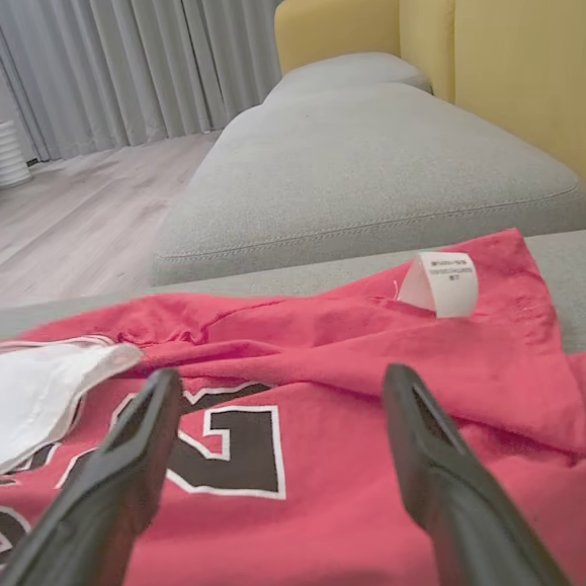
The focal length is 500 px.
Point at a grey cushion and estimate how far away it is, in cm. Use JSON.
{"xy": [353, 172], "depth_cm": 63.2}
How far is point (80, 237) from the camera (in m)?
1.88
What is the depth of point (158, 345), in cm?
28.2
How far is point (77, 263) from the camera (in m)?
1.64
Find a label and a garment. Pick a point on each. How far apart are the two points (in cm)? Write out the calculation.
Label: at (439, 285), depth ≈ 22.4 cm
Garment: at (281, 572), depth ≈ 12.2 cm
Difference across the image ≈ 10.9 cm
Depth difference = 22.4 - 12.2 = 10.2 cm
Distance = √(difference across the image² + depth difference²) = √(10.9² + 10.2²) = 14.9 cm
